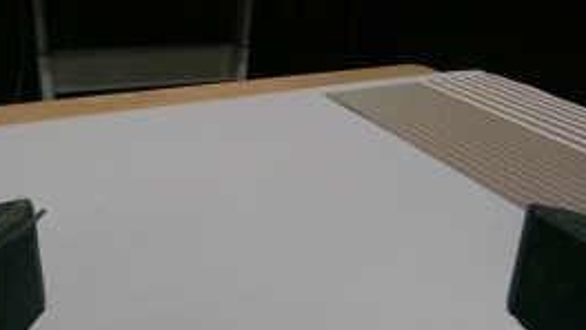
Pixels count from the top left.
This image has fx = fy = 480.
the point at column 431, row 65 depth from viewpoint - 153.0 cm
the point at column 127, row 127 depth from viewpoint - 40.6 cm
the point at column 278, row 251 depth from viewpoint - 28.4 cm
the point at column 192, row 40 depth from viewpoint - 183.8 cm
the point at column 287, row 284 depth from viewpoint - 25.9 cm
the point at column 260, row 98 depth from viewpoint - 51.1 cm
